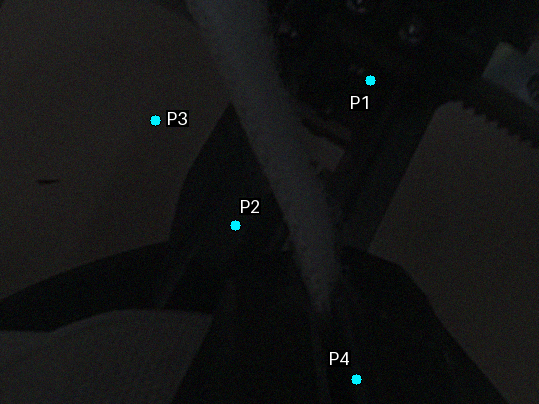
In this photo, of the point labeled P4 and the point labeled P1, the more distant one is the point labeled P1.
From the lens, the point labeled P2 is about 13.6cm away.
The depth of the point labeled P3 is 26.0cm.
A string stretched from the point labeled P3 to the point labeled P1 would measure 12.8cm.
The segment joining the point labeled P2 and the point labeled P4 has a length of 7.1cm.
